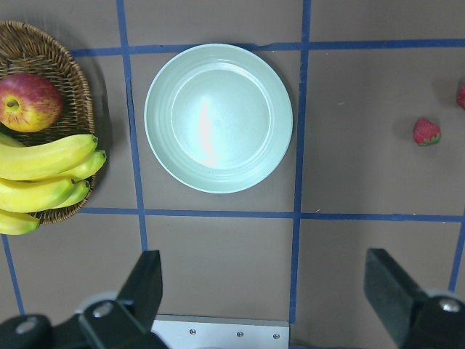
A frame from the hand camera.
[request] Is the strawberry at (426, 132) or the plate at (219, 109) the larger object in real life?
[reply] the plate
[request] Going by the image alone, is the strawberry at (426, 132) on the right or the left of the plate at (219, 109)?
[reply] right
